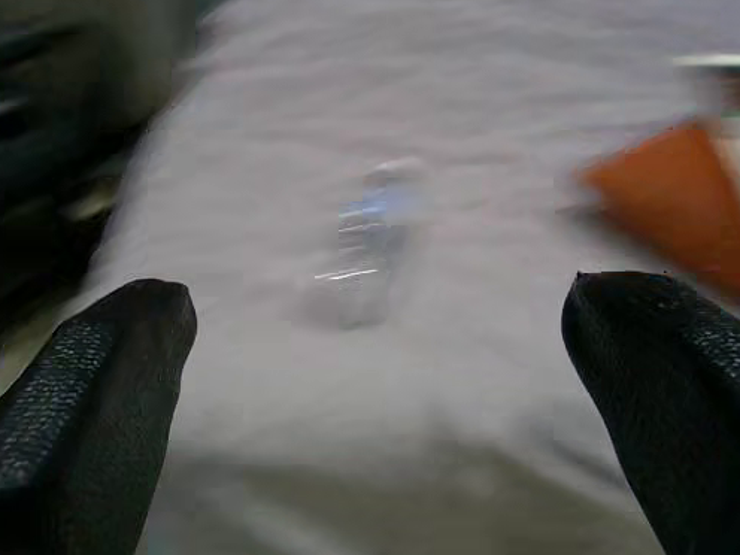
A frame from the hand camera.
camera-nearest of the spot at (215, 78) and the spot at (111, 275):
the spot at (111, 275)
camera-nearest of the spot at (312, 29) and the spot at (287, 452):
the spot at (287, 452)
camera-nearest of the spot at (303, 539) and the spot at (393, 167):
the spot at (303, 539)
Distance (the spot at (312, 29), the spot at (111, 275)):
56 centimetres
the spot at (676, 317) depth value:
8 centimetres
